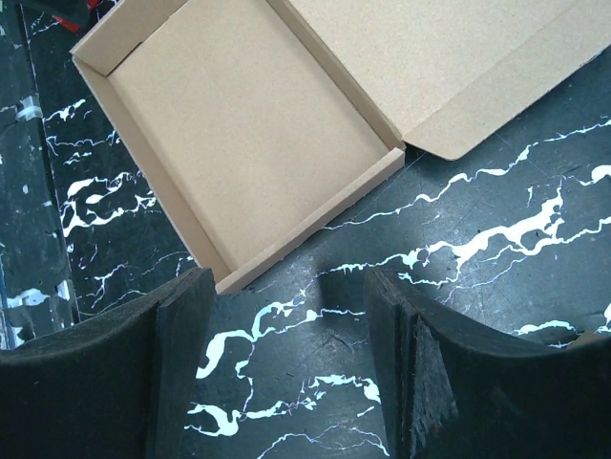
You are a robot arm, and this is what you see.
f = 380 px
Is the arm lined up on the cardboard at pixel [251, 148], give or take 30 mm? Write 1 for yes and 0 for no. 0
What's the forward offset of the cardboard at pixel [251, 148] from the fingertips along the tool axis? 12.1 cm
